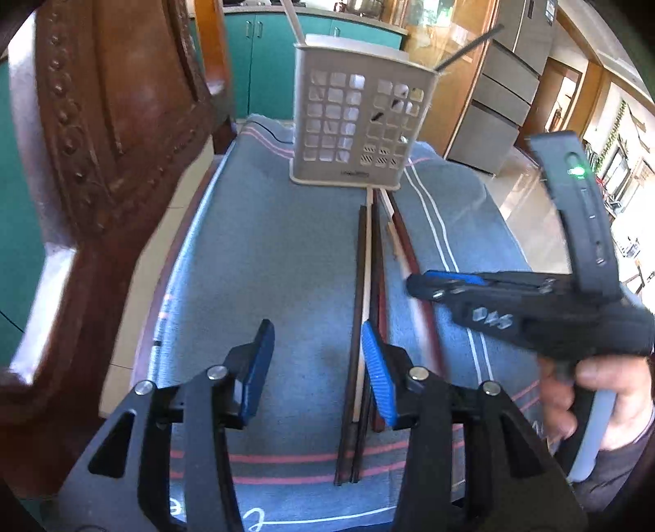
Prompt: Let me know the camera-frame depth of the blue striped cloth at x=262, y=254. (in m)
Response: Around 0.196 metres

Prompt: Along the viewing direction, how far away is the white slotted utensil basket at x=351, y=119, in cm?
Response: Around 21.3 centimetres

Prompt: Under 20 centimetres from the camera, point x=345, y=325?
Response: Yes

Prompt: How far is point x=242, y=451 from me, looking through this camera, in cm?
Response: Around 10.7 centimetres

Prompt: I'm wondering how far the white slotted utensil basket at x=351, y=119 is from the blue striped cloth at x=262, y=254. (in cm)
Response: Around 15.4 centimetres

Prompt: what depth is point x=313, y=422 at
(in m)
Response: Around 0.124 metres

